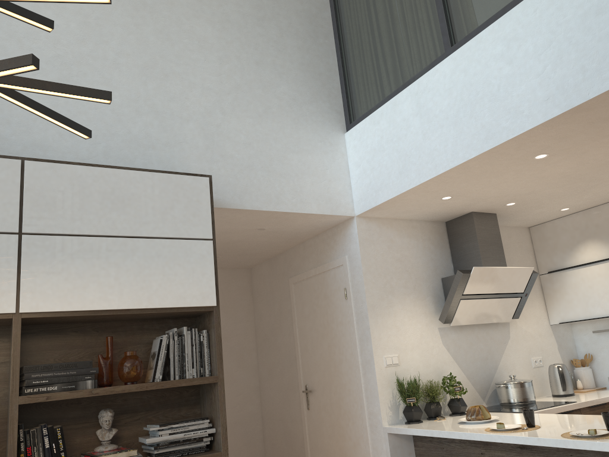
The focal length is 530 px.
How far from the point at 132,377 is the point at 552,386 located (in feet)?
11.5

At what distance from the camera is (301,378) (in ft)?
15.5

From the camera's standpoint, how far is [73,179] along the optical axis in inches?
110

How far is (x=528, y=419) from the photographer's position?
2994 millimetres

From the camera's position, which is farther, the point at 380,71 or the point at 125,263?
the point at 380,71

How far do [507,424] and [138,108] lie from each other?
301cm

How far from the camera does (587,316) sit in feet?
15.1

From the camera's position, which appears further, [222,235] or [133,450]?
[222,235]

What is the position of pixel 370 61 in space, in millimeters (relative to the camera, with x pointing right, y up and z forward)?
(515, 1296, 4097)

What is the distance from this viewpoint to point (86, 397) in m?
2.83

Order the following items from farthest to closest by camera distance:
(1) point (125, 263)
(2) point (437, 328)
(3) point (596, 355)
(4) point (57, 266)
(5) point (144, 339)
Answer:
(3) point (596, 355)
(2) point (437, 328)
(5) point (144, 339)
(1) point (125, 263)
(4) point (57, 266)

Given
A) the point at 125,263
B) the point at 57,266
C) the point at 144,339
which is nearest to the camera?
the point at 57,266

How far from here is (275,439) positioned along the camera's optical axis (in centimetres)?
511

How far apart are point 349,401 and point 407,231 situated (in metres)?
1.43

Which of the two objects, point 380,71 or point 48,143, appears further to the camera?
point 380,71

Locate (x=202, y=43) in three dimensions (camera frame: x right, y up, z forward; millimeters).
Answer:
(-742, 1347, 3836)

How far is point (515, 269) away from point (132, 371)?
9.99ft

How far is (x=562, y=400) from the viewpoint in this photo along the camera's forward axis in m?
4.15

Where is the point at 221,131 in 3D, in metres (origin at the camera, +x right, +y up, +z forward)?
(-0.58, 0.68, 3.71)

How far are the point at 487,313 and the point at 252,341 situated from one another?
2.43 meters

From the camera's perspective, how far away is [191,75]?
371cm

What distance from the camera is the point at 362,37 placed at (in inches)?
166

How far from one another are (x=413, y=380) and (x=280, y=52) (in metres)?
2.70
